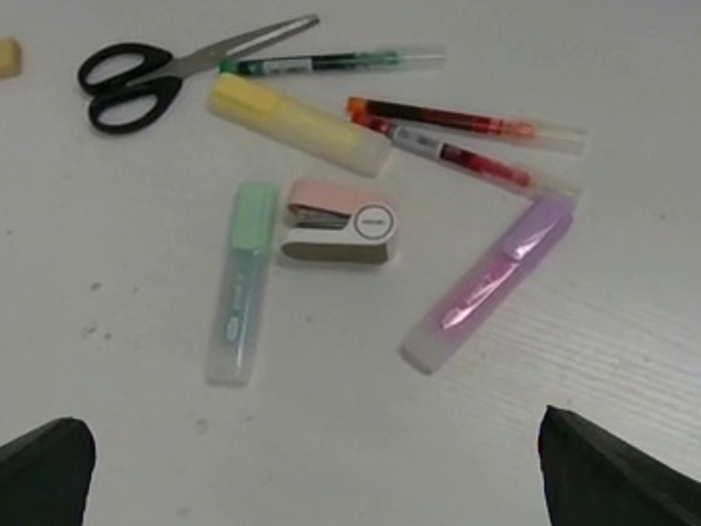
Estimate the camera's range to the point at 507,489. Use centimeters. 39.3 centimeters
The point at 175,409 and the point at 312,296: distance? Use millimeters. 98 millimeters
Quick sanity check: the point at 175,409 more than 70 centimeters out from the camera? no
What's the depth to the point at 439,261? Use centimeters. 44.5 centimeters
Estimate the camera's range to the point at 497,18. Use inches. 19.8 inches
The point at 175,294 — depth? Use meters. 0.452 meters
